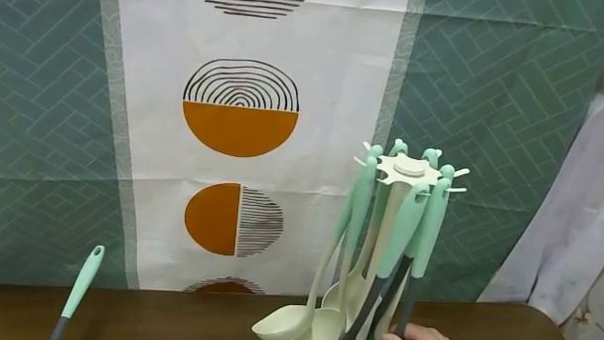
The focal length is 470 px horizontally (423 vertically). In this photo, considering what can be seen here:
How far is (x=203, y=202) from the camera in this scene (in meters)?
0.686

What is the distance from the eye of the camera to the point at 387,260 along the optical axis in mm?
427

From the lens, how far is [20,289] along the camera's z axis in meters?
0.736

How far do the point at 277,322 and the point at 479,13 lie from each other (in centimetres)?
47.3

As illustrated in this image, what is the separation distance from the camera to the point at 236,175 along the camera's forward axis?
0.673 metres

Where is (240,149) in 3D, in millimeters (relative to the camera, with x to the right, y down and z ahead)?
(-85, -30, 648)

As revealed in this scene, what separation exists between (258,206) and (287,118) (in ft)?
0.513

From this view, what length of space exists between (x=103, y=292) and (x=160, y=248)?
0.446ft

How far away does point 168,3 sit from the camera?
55.9cm

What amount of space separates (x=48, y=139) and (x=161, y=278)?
1.019ft

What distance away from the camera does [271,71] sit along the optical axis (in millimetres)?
601

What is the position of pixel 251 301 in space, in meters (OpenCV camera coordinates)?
(-0.088, 0.253, 0.790)

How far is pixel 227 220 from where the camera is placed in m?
0.699

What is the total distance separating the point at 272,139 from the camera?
642 mm

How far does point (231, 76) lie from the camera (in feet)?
1.981

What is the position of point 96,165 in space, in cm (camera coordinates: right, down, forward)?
(-28.3, -0.7, 62.9)

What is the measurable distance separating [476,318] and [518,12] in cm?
52.6
